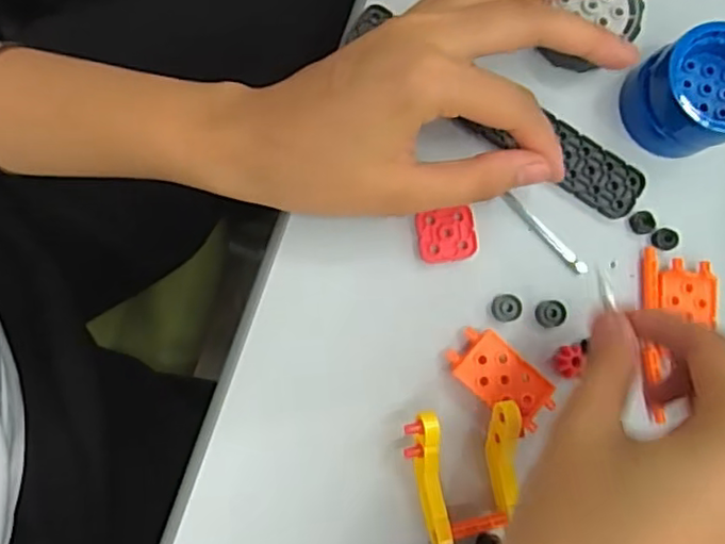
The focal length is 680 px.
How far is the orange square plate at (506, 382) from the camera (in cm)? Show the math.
Endpoints: (464, 332), (552, 410)
Real size ≈ 5.1 cm
Size in the image = √((552 - 464)² + (410 - 332)²) = 118 px
Depth = focal length × real size / size in the image = 680 × 5.1 / 118 = 29.4 cm
